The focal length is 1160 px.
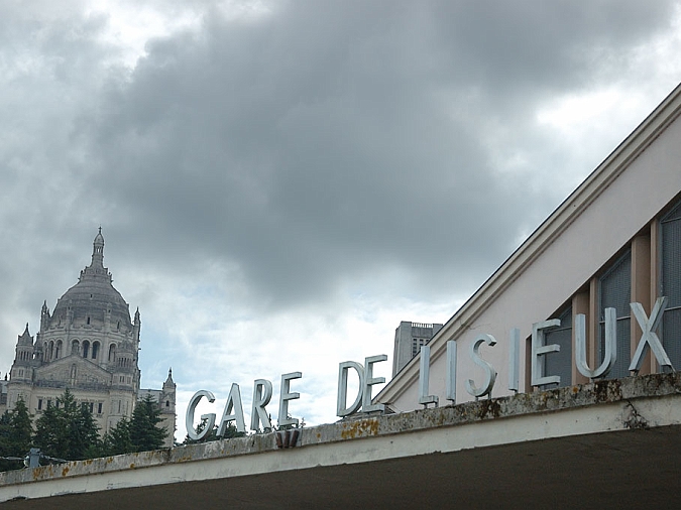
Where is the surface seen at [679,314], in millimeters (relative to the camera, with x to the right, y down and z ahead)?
(5683, 1006, 19444)

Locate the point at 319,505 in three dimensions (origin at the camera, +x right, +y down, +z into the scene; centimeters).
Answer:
(-31, 363, 1676)

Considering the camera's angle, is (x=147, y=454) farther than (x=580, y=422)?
Yes

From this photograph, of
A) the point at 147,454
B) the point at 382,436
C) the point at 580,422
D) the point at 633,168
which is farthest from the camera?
the point at 633,168

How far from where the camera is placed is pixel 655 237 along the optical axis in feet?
66.5

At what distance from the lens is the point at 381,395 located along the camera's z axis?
28.4 m

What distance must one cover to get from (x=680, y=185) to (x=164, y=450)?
9960 mm

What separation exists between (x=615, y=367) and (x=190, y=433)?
303 inches

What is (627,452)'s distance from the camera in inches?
452

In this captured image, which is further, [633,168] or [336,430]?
[633,168]

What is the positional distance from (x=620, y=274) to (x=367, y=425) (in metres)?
9.47

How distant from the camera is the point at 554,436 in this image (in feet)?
37.2

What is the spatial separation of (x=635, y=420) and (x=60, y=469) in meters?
10.8

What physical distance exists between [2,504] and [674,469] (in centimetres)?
1261

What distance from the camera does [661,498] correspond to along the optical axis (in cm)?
1373

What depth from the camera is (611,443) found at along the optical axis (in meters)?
11.3

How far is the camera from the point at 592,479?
42.6ft

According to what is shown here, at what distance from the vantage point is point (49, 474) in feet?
61.1

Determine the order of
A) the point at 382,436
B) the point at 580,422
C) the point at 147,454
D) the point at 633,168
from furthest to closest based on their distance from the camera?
the point at 633,168 → the point at 147,454 → the point at 382,436 → the point at 580,422

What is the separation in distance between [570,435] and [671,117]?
10.9 m

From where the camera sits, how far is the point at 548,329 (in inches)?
566

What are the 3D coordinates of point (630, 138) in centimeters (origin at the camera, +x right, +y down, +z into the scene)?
(534, -215, 2138)
